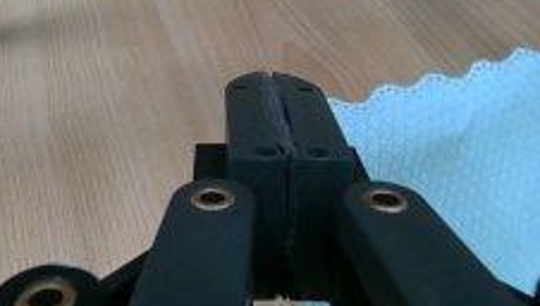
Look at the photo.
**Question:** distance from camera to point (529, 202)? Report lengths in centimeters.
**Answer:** Roughly 18.9 cm.

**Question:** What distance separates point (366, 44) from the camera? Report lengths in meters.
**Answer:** The camera is 0.227 m from point (366, 44).

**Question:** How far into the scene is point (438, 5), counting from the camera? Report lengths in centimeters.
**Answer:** About 24.3 cm from the camera.

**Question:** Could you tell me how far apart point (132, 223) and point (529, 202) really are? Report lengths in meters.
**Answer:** My estimate is 0.136 m.

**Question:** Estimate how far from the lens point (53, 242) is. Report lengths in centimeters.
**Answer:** I'd estimate 16.9 cm.

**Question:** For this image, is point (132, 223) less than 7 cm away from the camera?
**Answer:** No

